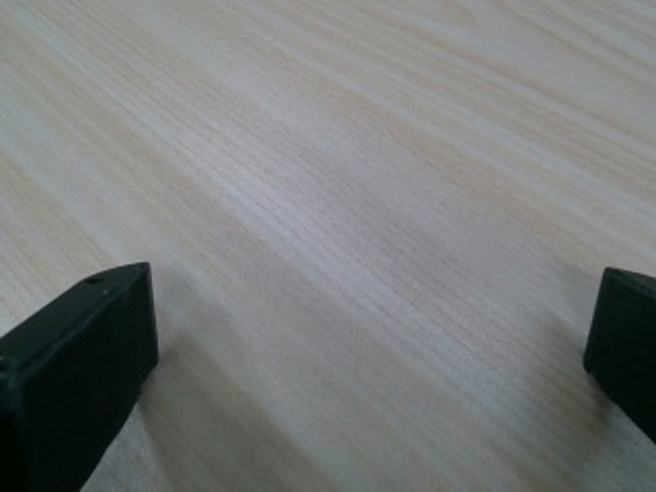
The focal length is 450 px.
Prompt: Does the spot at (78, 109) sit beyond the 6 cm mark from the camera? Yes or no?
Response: Yes

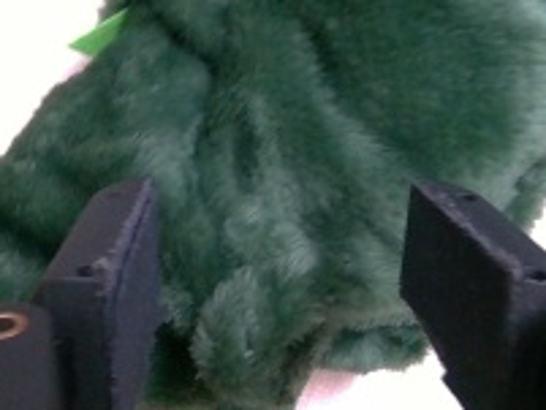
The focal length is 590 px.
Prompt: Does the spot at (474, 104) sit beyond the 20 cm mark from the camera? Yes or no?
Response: No

